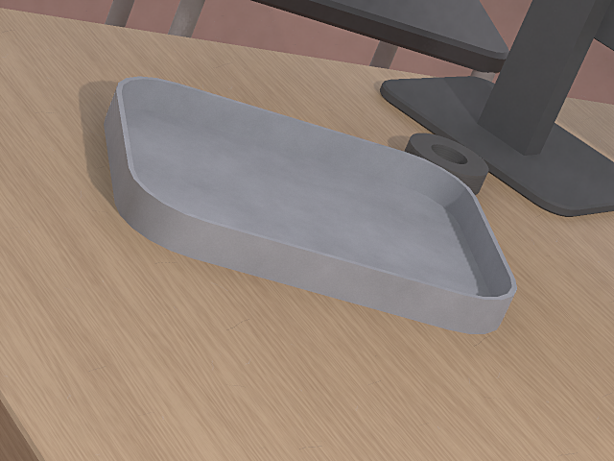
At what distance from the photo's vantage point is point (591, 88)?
14.291ft

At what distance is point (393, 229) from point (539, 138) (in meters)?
0.285

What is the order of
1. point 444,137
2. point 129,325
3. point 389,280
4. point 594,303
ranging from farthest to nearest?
point 444,137, point 594,303, point 389,280, point 129,325

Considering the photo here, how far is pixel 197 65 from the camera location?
1785 millimetres

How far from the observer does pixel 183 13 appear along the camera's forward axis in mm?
2611

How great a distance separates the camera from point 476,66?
269.5 centimetres

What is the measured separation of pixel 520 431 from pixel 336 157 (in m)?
0.358

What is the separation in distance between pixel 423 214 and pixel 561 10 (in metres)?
0.260

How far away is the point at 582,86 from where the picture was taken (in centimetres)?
434.5

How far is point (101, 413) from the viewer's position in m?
1.232

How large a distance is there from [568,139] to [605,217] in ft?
0.438

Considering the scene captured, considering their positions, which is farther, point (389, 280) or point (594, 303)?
point (594, 303)

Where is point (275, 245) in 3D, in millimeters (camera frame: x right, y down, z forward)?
(-21, 10, 1461)

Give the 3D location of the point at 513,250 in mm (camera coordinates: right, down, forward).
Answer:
(160, 15, 1688)

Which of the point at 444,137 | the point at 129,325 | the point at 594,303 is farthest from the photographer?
the point at 444,137

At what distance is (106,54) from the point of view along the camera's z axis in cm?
173.1

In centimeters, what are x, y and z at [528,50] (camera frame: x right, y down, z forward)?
(18.7, -15.2, 185.0)

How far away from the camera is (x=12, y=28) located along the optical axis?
1704mm

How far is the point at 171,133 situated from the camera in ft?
5.338

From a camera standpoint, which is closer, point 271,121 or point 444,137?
point 271,121

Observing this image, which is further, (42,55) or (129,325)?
(42,55)

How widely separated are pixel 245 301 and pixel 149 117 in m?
0.259

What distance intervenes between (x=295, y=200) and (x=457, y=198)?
0.503ft
